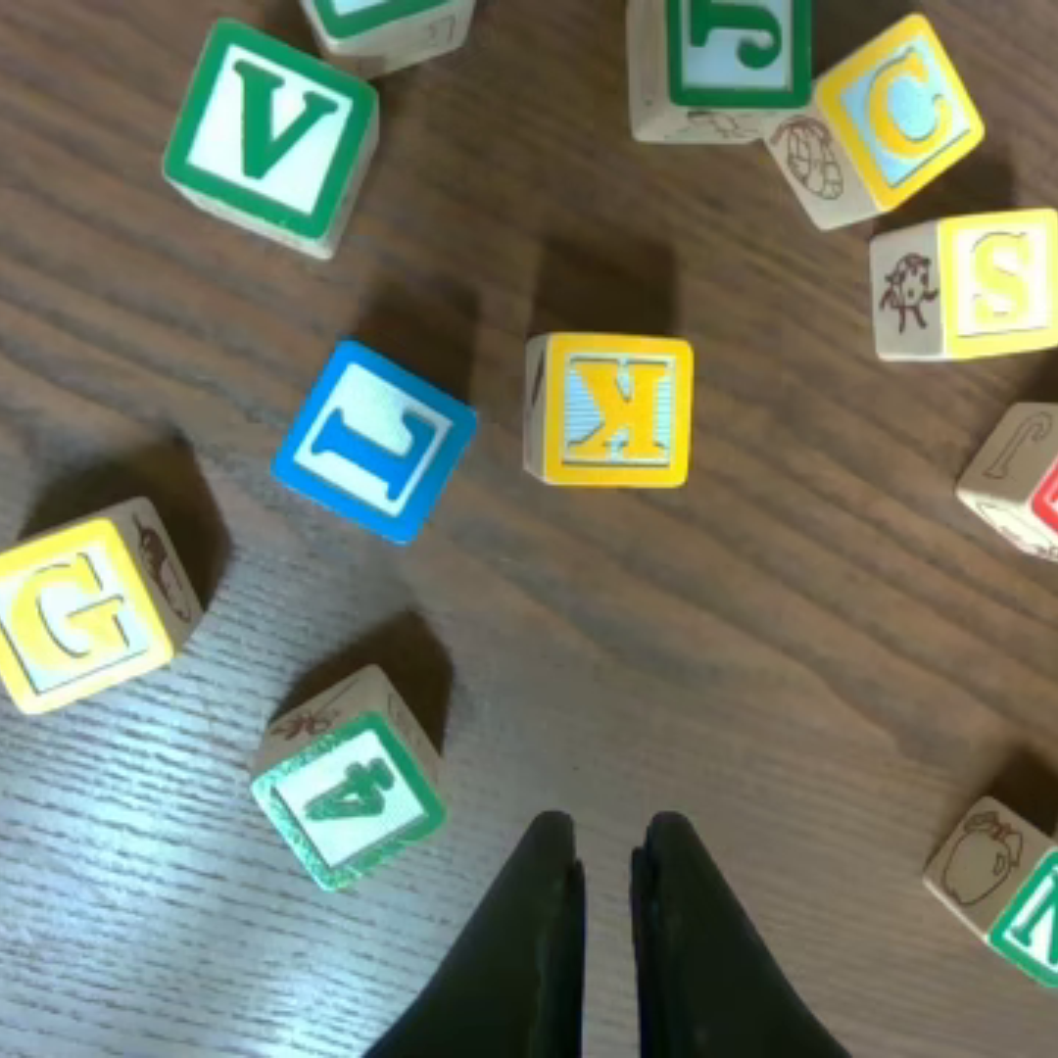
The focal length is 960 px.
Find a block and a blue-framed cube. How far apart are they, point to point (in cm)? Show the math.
Block: pixel (80, 603), depth ≈ 17.5 cm
Blue-framed cube: pixel (380, 430), depth ≈ 18.2 cm
Difference across the image ≈ 6.3 cm
Depth difference = 18.2 − 17.5 = 0.7 cm
Total distance = √(difference across the image² + depth difference²) = √(6.3² + 0.7²) = 6.3 cm
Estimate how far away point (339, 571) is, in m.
0.21
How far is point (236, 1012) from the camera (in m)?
0.23
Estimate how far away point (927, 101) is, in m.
0.20
